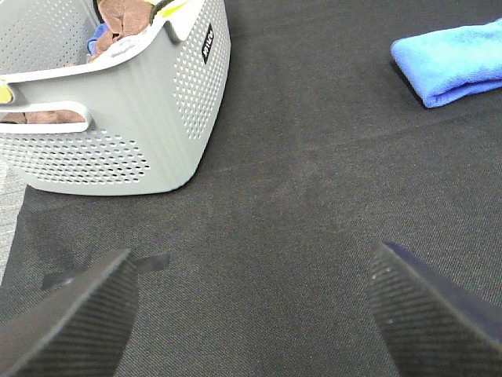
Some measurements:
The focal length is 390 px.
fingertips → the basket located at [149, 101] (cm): 26.7
